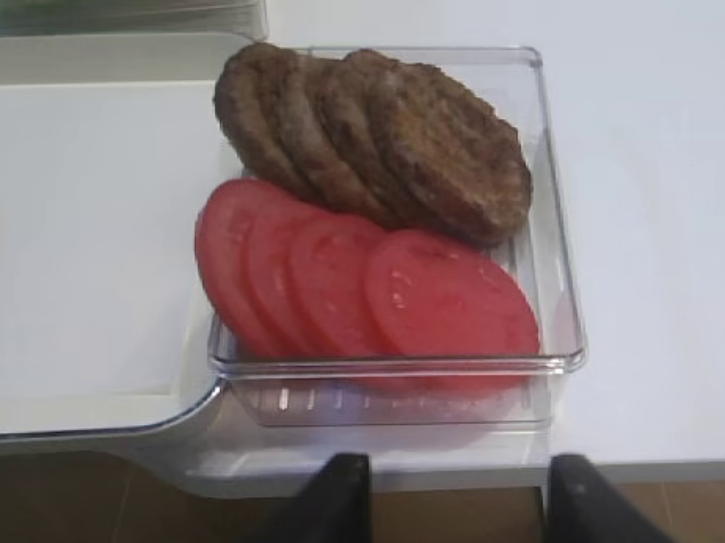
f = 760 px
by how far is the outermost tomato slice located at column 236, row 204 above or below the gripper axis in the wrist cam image Up 14 millimetres.
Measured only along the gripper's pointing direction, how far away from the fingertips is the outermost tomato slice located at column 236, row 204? About 185 millimetres.
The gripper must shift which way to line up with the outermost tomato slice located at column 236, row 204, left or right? Left.
